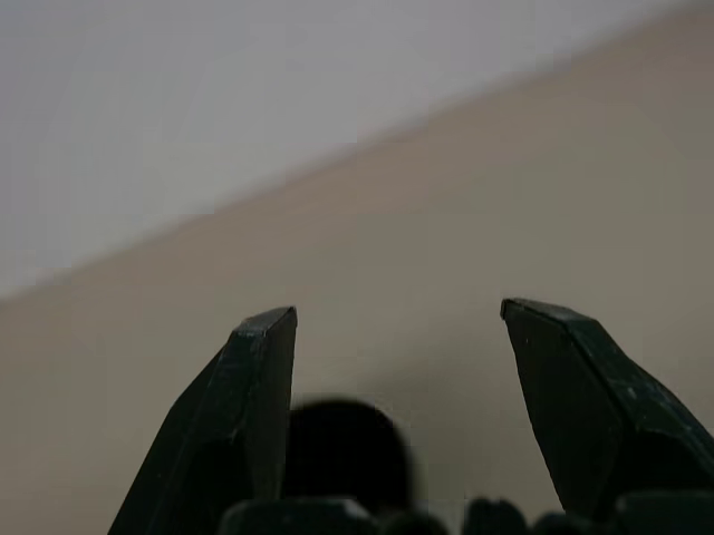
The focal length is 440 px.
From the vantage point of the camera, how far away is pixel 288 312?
3.83 inches

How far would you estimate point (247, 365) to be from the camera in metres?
0.070

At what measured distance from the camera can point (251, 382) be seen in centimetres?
6.6

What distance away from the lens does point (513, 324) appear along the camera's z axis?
0.326 ft

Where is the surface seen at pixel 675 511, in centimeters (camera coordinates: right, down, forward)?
(3.5, 2.7, 4.8)

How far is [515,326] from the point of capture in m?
0.098

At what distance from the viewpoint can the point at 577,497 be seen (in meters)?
0.071

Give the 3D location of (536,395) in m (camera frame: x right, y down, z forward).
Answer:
(0.035, 0.025, 0.086)

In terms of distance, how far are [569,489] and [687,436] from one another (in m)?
0.022

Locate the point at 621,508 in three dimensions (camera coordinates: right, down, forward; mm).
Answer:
(31, 28, 50)

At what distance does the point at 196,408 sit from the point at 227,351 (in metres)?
0.012

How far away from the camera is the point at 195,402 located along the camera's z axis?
2.51 inches

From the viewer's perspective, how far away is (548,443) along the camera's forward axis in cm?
8.0

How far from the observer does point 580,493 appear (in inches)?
2.76
